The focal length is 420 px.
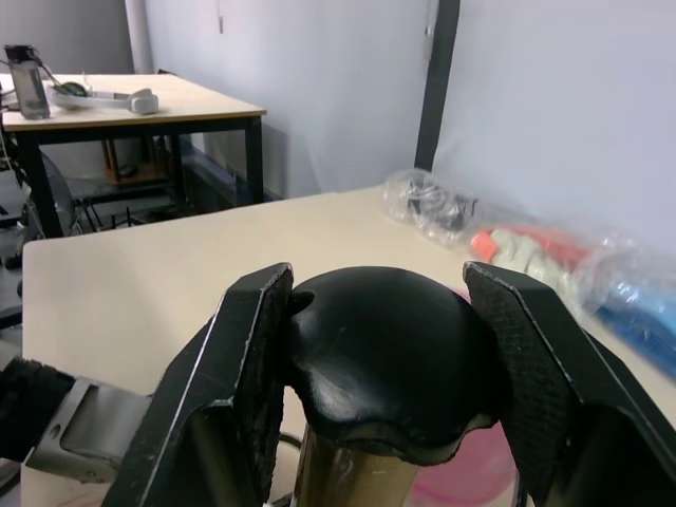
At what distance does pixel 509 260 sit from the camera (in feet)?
2.032

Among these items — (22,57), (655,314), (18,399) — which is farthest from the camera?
(22,57)

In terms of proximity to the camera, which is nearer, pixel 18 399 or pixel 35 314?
pixel 18 399

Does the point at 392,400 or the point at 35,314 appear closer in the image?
the point at 392,400

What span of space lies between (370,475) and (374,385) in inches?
1.33

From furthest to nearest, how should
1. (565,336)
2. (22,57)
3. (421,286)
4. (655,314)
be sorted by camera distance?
1. (22,57)
2. (655,314)
3. (421,286)
4. (565,336)

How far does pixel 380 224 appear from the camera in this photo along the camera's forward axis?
828 millimetres

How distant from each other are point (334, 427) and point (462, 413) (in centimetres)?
2.1

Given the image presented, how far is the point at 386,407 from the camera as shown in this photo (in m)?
0.065

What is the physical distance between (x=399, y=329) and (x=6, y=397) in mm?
301

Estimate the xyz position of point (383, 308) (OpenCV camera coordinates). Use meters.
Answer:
(0.009, 0.011, 0.078)

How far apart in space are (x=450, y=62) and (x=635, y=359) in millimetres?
780

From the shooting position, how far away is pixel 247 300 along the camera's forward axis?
0.074m

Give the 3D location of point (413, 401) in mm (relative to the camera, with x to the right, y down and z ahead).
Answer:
(12, 24, 65)

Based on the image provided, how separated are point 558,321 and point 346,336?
3.5 centimetres

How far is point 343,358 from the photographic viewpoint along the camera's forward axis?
0.231ft

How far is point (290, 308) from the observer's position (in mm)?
86

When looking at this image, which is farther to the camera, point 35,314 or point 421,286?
point 35,314

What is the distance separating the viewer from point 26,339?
1.603 ft

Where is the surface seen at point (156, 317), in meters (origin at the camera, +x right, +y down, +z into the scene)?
(-0.236, 0.086, 0.535)

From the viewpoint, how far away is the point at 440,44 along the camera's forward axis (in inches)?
39.91

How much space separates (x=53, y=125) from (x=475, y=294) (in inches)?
57.93

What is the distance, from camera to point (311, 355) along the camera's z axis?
0.236 ft
